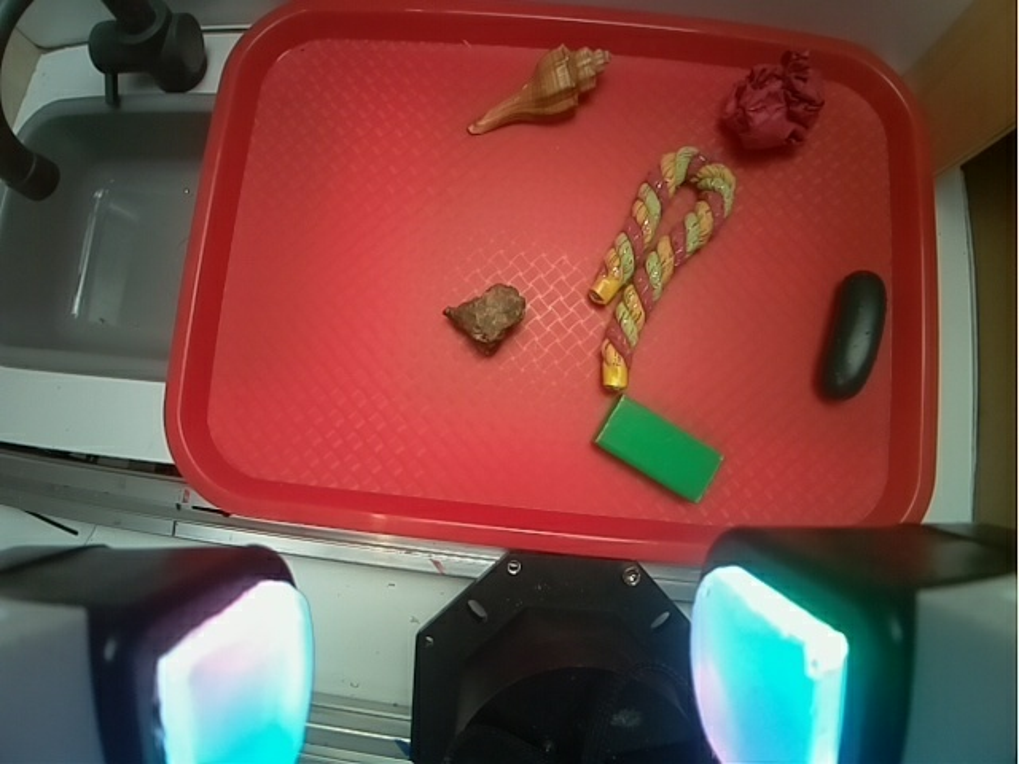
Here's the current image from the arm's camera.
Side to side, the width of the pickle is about 0.026 m.
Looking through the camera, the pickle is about 0.258 m away.
